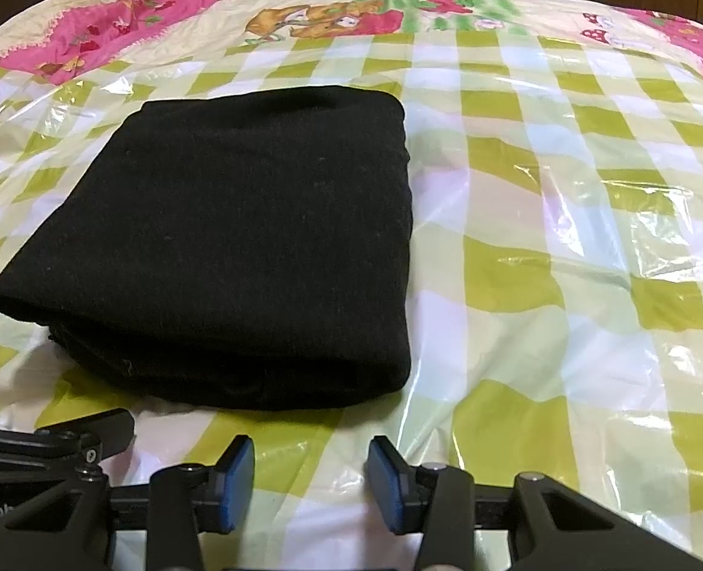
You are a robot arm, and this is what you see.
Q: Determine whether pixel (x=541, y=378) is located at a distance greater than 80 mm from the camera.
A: yes
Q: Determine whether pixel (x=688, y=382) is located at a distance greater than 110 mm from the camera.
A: yes
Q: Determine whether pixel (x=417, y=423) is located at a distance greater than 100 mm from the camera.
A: yes
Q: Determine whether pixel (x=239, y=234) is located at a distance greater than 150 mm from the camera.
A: yes
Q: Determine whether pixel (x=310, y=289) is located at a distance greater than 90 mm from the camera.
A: yes
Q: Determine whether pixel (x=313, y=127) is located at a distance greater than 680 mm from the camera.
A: no
